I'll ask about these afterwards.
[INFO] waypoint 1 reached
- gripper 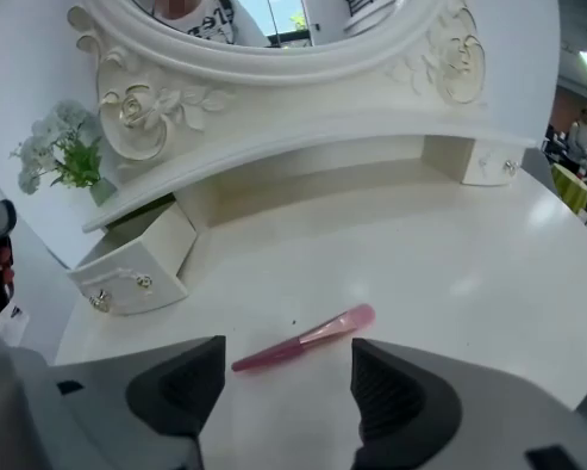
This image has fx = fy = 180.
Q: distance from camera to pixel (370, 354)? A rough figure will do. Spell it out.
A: Sixty-six millimetres.
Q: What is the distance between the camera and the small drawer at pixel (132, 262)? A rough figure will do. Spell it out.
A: One hundred eighteen millimetres.
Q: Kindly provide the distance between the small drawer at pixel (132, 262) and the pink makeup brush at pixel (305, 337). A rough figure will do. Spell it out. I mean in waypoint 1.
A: One hundred fifty-two millimetres.
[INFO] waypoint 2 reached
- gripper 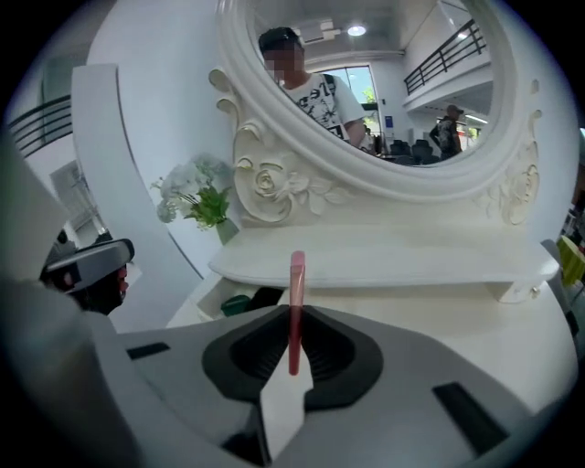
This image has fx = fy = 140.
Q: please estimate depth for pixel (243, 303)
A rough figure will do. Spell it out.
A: Two hundred twenty-eight millimetres.
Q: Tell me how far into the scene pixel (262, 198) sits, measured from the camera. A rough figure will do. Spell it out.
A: Two hundred sixty millimetres.
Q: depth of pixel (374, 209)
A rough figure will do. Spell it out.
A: Two hundred seven millimetres.
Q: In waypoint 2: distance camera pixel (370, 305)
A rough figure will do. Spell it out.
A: One hundred ninety-seven millimetres.
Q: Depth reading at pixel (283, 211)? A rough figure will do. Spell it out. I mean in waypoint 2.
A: Two hundred fifty-eight millimetres.
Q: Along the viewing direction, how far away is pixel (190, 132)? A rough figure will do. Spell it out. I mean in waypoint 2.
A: Two hundred fifty-six millimetres.
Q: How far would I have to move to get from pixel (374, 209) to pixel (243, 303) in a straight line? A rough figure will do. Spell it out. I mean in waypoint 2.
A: Two hundred seventy-nine millimetres.
